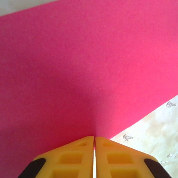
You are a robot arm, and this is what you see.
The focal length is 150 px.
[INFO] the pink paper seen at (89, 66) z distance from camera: 89 mm.
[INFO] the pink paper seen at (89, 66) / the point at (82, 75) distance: 6 mm.
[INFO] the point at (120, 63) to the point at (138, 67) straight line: 17 mm.
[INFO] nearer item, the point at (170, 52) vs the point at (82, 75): The point at (82, 75).
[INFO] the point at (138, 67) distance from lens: 106 mm.
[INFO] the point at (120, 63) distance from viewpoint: 98 mm.
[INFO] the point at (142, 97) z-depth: 117 mm.
